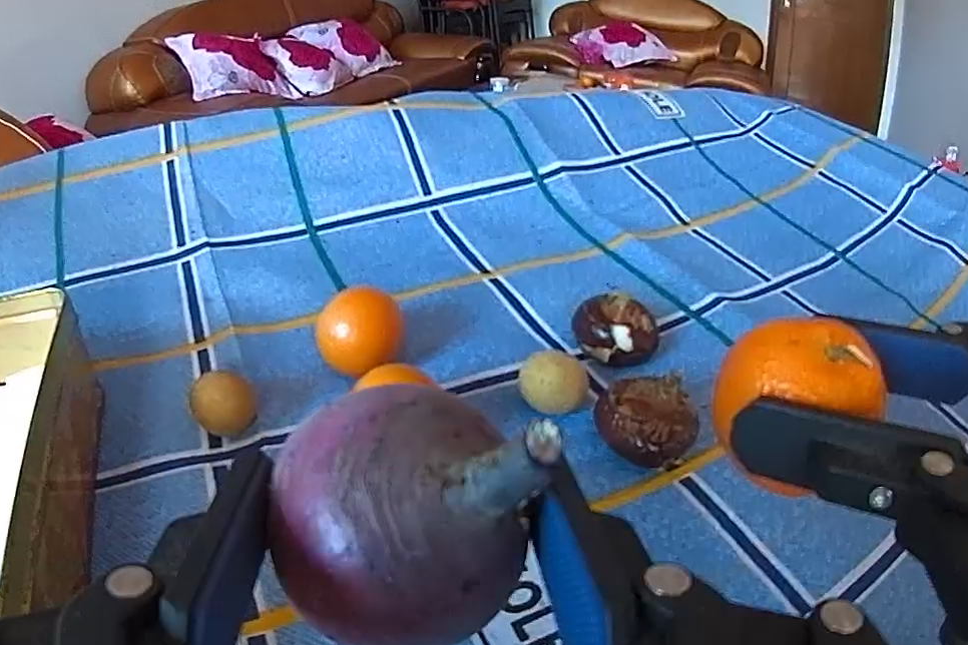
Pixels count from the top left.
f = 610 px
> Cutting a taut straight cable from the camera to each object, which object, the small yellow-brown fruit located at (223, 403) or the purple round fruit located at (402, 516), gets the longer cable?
the small yellow-brown fruit
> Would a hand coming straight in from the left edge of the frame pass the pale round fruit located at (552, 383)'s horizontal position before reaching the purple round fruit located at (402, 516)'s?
no
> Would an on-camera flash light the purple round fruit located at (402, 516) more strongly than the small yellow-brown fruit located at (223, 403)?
yes
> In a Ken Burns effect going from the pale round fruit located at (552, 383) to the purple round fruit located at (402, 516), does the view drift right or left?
left
